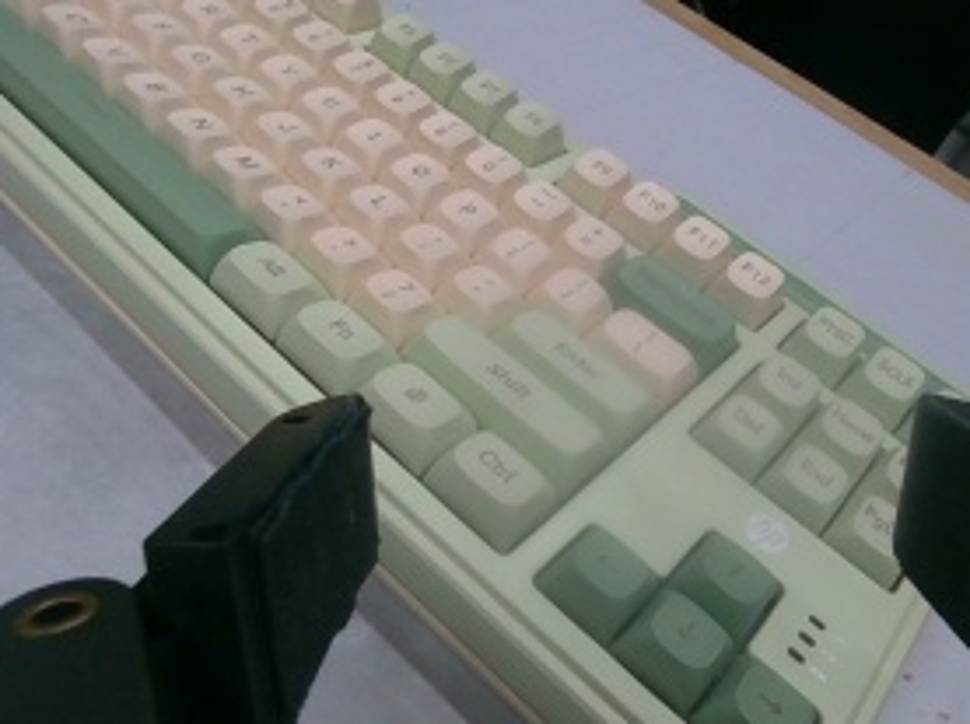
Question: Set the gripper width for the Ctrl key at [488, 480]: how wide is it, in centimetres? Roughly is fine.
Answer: Something like 2 centimetres.

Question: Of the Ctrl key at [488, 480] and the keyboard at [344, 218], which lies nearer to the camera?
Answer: I'd say the Ctrl key.

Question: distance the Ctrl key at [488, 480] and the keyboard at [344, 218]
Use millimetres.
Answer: About 87 millimetres apart.

